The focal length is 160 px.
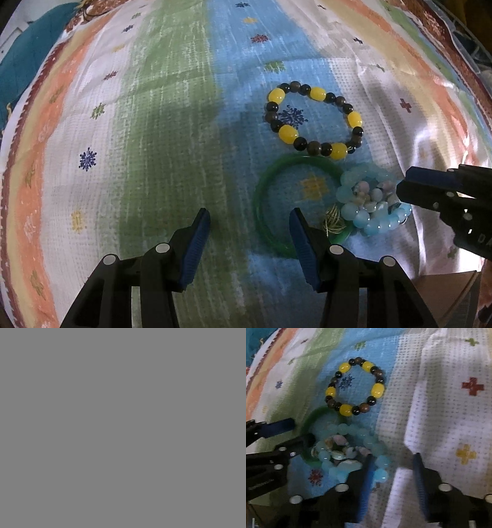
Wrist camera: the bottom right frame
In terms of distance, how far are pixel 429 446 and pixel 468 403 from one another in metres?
0.049

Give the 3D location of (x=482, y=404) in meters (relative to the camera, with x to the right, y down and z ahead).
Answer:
(0.091, -0.019, 0.100)

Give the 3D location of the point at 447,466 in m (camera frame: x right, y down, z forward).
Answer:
(0.058, 0.029, 0.104)

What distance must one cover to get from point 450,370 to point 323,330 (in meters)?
0.276

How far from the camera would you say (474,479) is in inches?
3.56

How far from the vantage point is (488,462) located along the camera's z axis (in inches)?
3.47

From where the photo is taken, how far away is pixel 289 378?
0.262 meters

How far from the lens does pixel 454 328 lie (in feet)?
0.435

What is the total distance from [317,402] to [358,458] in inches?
4.11

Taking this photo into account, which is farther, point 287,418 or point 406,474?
point 287,418

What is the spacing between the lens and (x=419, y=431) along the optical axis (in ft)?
0.400

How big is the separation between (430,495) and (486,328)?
0.619 ft

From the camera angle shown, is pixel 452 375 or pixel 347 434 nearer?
pixel 452 375

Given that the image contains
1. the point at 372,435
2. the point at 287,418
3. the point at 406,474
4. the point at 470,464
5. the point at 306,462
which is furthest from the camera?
the point at 287,418

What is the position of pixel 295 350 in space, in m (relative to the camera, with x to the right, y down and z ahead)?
(-0.178, -0.172, 0.298)

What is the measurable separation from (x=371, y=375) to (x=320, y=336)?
19.1 centimetres

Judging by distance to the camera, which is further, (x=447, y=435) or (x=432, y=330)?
(x=432, y=330)

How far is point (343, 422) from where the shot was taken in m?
0.166

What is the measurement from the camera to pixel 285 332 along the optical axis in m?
0.424

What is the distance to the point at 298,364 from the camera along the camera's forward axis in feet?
0.872

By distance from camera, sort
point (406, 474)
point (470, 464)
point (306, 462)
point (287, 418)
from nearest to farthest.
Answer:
1. point (470, 464)
2. point (406, 474)
3. point (306, 462)
4. point (287, 418)

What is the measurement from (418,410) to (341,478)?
89mm

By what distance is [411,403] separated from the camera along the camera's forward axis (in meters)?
0.133
